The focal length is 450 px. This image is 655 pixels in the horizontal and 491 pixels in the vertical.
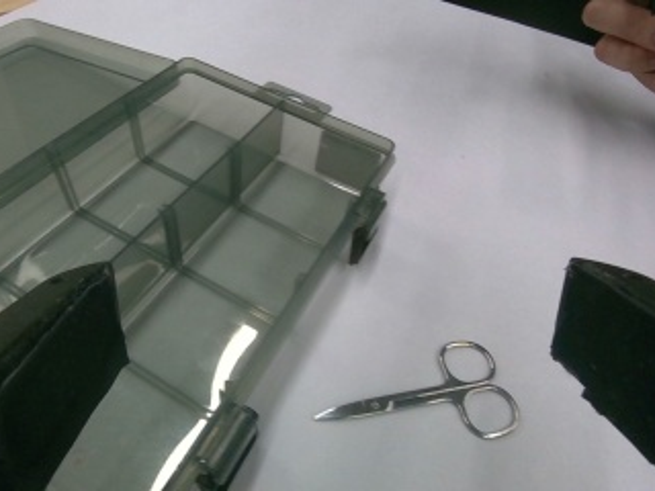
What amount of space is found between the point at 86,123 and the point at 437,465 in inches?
8.32

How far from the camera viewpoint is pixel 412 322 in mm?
214

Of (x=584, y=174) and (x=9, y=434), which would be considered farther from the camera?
(x=584, y=174)

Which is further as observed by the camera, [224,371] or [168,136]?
[168,136]

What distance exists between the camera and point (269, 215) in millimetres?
236

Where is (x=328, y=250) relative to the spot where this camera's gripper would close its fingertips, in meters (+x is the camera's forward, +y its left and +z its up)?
(0.066, 0.001, 0.000)

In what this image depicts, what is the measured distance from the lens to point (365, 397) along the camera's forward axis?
0.187 meters

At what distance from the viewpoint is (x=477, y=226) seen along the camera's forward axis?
10.32 inches

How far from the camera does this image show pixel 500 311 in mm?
228

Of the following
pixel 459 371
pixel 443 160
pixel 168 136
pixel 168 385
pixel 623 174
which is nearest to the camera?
pixel 168 385

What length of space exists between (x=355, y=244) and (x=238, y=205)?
69 mm

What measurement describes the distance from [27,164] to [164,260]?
0.232 ft

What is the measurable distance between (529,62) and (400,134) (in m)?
0.185

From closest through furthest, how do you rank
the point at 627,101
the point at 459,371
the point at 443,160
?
the point at 459,371, the point at 443,160, the point at 627,101

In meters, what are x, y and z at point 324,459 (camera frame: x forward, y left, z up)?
(0.168, 0.001, -0.081)

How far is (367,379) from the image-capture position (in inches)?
7.55

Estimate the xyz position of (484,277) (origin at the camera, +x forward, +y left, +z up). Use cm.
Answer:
(23.9, -8.1, -1.7)

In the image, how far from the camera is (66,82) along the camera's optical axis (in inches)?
10.84

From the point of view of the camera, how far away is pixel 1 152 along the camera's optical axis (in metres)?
0.230

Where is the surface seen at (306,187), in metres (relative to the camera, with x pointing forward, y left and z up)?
(0.254, 0.013, 0.033)

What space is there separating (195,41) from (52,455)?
1.096 ft

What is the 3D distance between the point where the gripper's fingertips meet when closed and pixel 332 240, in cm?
7.0

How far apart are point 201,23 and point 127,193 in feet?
0.636

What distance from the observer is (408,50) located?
38.2 centimetres

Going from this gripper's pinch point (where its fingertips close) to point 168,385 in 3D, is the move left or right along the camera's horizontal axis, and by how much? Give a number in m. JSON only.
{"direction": "left", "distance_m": 0.064}

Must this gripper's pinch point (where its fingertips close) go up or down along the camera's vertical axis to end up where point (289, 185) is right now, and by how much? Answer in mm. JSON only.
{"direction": "up", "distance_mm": 37}

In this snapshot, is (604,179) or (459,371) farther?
(604,179)
